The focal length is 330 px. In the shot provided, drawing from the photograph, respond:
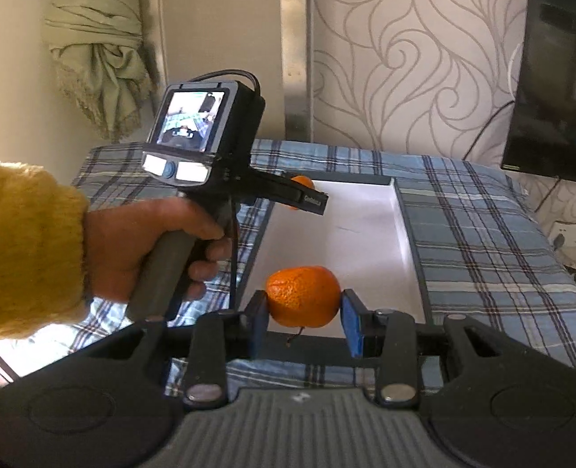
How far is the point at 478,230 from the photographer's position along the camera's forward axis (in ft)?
1.397

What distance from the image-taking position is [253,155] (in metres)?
0.612

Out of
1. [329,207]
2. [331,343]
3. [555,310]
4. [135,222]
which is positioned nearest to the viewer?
[135,222]

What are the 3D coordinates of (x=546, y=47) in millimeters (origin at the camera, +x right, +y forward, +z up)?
(522, 433, 372)

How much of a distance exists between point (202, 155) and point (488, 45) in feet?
2.272

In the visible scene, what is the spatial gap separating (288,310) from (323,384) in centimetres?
16.2

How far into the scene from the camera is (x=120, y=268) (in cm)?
21.3

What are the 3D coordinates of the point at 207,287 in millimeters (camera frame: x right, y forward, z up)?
(-89, 359, -60)

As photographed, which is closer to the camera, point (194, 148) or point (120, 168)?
point (194, 148)

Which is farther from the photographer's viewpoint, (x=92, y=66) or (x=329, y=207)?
(x=92, y=66)

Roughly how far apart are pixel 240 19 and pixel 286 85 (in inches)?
7.12

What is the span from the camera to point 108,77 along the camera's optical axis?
1.961 feet

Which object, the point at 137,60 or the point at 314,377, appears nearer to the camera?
the point at 314,377

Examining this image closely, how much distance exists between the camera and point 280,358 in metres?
0.276

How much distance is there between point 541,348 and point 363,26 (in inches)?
26.13

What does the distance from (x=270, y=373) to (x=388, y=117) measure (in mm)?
631

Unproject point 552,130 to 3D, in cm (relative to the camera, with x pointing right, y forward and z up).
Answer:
(58.8, 53.3, 22.4)

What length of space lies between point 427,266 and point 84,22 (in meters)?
0.764

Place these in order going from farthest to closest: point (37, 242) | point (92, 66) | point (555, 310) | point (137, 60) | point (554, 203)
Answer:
1. point (554, 203)
2. point (137, 60)
3. point (92, 66)
4. point (555, 310)
5. point (37, 242)

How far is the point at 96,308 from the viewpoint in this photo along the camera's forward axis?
0.319 m

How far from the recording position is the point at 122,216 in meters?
0.208

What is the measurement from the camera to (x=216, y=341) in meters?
0.079

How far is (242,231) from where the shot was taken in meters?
0.444
